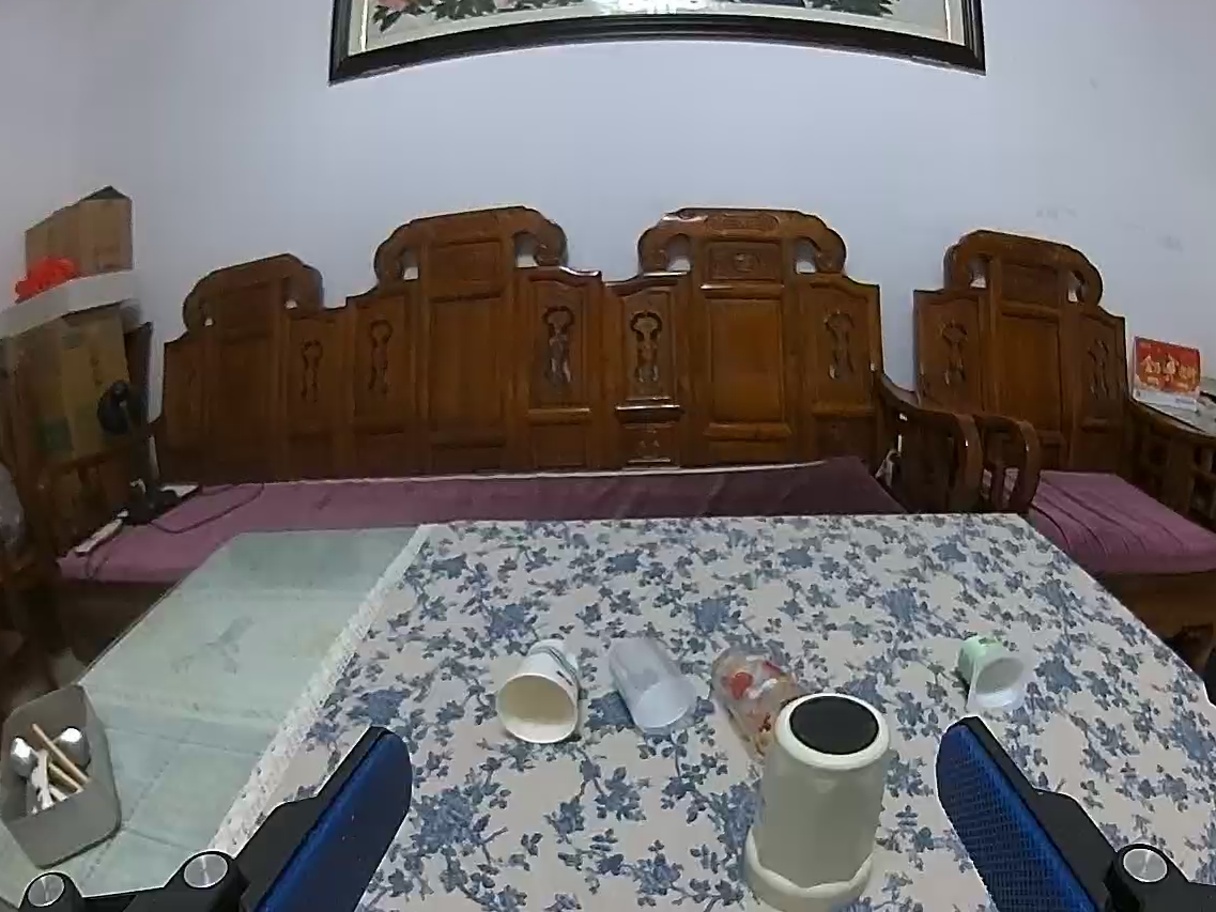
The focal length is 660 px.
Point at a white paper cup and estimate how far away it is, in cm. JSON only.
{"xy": [543, 693], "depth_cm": 53.6}
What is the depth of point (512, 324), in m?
1.573
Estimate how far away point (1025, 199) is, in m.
1.475
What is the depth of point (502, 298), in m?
1.558
